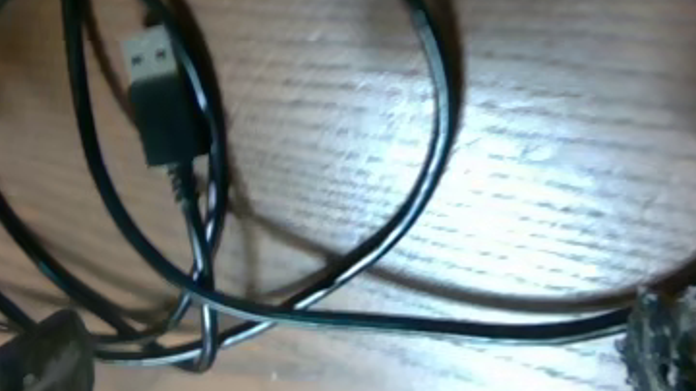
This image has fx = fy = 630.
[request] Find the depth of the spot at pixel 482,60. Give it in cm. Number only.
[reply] 12.5
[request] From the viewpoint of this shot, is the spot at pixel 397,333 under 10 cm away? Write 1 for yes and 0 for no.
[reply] 0
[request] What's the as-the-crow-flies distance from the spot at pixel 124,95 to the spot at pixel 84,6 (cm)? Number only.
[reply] 2.5
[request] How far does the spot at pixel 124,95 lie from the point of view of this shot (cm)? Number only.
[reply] 16.5
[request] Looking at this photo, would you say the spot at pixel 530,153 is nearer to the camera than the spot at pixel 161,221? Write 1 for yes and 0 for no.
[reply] 1
